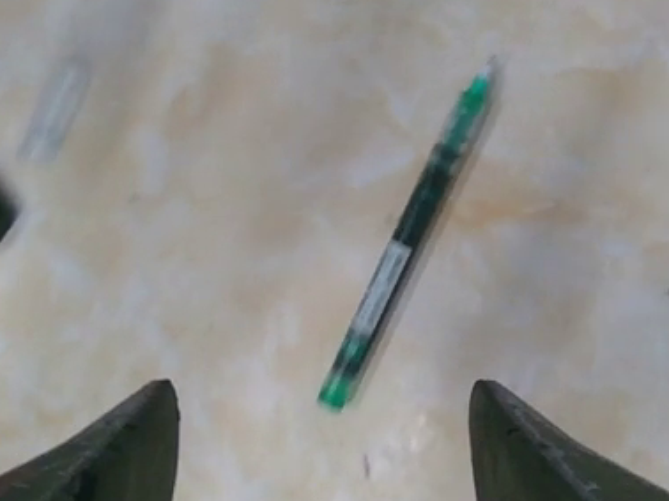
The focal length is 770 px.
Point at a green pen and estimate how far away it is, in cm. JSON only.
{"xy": [400, 241], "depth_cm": 24.9}
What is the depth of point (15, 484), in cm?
9.3
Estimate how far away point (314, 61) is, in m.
0.26
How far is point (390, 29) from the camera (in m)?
0.25
